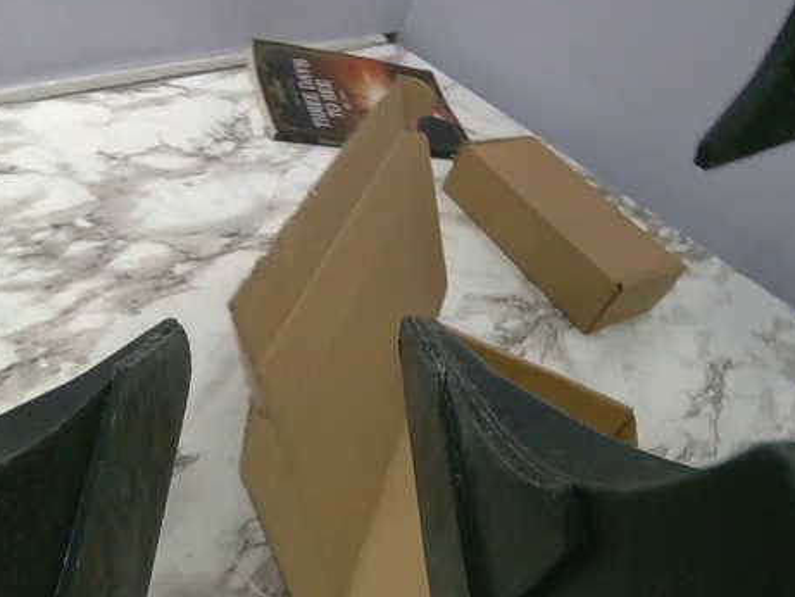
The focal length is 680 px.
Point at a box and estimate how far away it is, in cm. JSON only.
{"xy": [599, 266], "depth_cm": 49.0}
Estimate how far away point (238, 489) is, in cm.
33.4
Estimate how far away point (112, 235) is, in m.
0.44
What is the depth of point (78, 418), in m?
0.09
